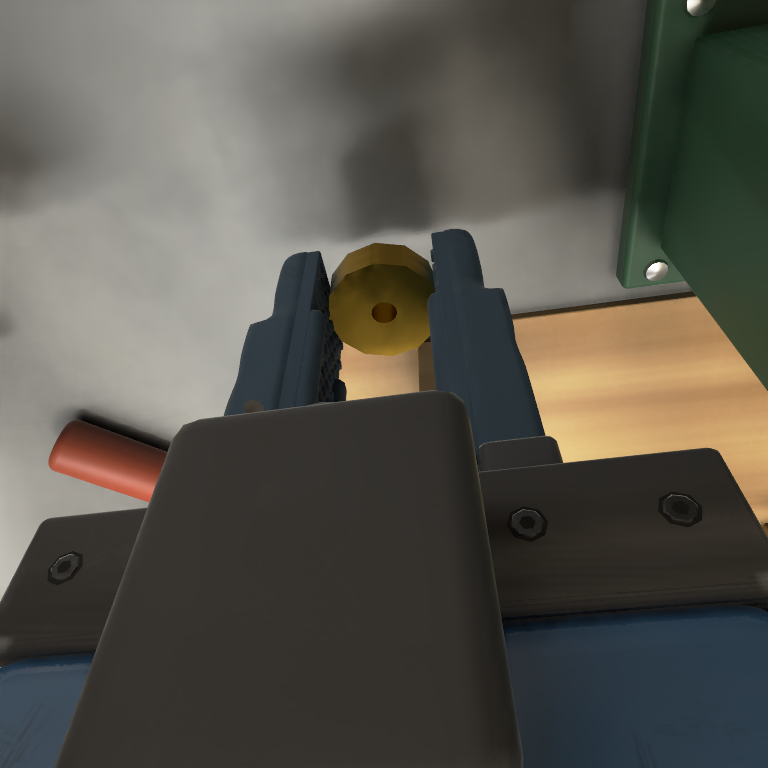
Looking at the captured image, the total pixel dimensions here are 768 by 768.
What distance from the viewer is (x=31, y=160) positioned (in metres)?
0.177

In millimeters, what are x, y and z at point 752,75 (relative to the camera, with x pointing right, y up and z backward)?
(79, 66, -120)

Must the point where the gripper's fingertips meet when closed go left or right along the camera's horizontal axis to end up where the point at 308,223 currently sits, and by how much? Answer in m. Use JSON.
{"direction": "left", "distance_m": 0.025}

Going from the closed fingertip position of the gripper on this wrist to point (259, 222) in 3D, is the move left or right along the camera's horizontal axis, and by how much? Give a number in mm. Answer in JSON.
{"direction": "left", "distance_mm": 42}

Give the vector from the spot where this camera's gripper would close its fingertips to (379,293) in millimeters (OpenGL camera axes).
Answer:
(-1, -4, 13)

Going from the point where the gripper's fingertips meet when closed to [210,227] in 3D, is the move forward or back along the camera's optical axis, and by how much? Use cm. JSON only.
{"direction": "forward", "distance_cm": 3.5}

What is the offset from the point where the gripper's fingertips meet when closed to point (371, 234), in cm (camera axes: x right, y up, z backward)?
(-0.4, 2.4, -3.5)

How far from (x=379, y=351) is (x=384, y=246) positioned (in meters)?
0.029

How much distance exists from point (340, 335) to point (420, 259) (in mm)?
29

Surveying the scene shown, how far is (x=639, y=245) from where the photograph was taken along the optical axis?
181 millimetres

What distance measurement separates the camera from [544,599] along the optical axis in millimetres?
61

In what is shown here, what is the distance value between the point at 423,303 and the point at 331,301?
0.94 inches

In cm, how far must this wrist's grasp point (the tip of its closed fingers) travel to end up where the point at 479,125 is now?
5.9

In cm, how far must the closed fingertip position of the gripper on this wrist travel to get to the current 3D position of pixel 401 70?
6.1

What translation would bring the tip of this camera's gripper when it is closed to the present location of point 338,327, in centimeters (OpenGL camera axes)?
(-1.2, -1.2, 0.6)

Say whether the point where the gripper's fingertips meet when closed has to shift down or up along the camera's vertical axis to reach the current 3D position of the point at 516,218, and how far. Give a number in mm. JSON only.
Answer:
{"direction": "up", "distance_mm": 28}

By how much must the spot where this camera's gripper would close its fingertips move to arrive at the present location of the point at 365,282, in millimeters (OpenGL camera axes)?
(-5, -2, 15)

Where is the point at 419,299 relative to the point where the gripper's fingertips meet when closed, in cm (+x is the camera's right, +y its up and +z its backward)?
(0.9, -0.6, 1.2)

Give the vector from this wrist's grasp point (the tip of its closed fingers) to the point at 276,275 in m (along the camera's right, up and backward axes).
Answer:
(-0.039, 0.012, -0.047)

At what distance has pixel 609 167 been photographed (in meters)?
0.175
